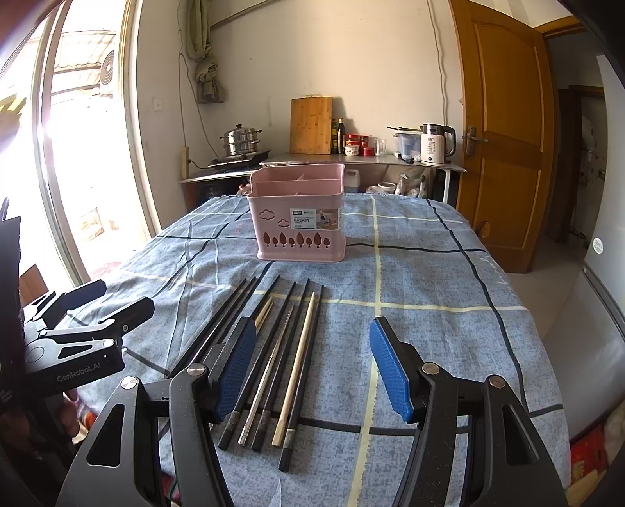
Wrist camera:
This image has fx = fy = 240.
Question: If the image were cropped to keep only x < width / 2, would the part of the blue-grey checked cloth located at (x=415, y=265) be cut out?
[A] yes [B] no
Answer: [A]

Question: Would the white kettle have to move leftward in the picture to reach its centre?
[A] yes [B] no
Answer: [A]

